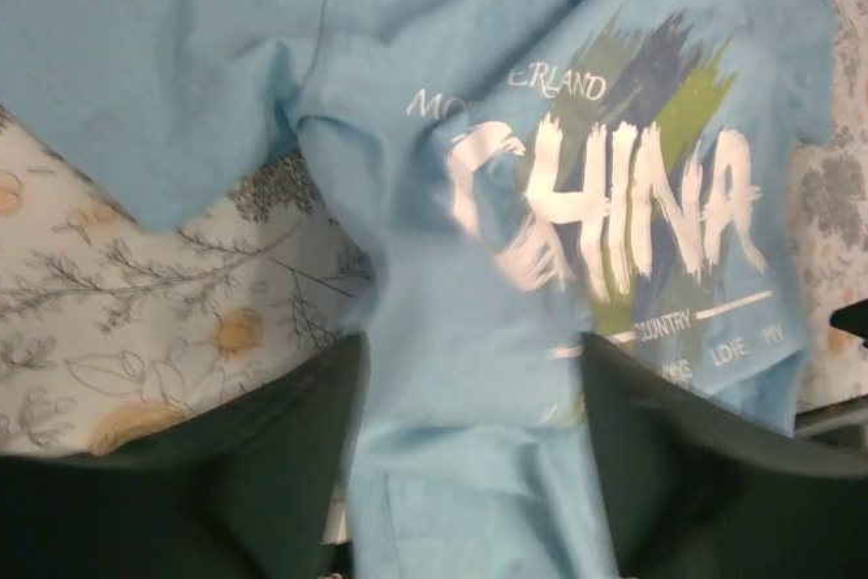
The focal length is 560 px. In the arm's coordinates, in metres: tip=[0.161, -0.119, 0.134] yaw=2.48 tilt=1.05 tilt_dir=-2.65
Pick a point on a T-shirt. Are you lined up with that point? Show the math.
T-shirt: at (548, 109)
Going straight down, the gripper lands at: (354, 329)
Error right in the picture ≈ 0.133 m
Error up in the picture ≈ 0.120 m
Picture right, in the arm's axes = (cos(yaw), sin(yaw)) = (cos(2.48), sin(2.48)) = (-0.789, 0.614)
Picture up, in the arm's axes = (-sin(yaw), cos(yaw)) = (-0.614, -0.789)
Move = error right × picture right + error up × picture up = 0.133 × (-0.789, 0.614) + 0.120 × (-0.614, -0.789) = (-0.179, -0.013) m
New position = tip + move = (0.161, -0.119) + (-0.179, -0.013) = (-0.018, -0.132) m
Length of the move = √((-0.179)² + (-0.013)²) = 0.179 m
Lined up (within 0.02 m)? 0.179 ≥ 0.02, so no
